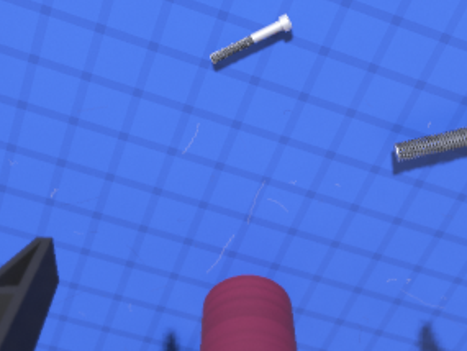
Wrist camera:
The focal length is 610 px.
Cam-frame gripper up/down to face the bolt at (253, 38): up
jaw tips to the bolt at (253, 38) forward along the gripper's pointing direction: 7.3 centimeters
fingertip-to-bolt at (459, 136) distance: 9.1 centimeters
pixel (425, 325) alignment move from the gripper axis: 5.9 centimeters right, then 9.3 centimeters down
end effector tip to pixel (276, 176) distance: 8.4 centimeters
